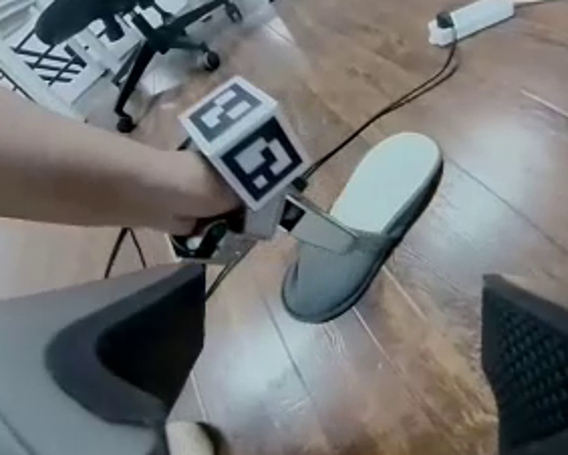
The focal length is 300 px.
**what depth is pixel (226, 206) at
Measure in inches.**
Depth: 10.5 in.

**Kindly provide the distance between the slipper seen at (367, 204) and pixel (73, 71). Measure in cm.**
It comes to 269.9 cm.

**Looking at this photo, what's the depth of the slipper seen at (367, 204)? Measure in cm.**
I'd estimate 43.4 cm.

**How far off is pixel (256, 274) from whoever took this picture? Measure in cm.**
About 53.5 cm.

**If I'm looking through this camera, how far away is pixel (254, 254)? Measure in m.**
0.553 m from the camera.

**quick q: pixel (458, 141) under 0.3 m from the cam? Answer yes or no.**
no

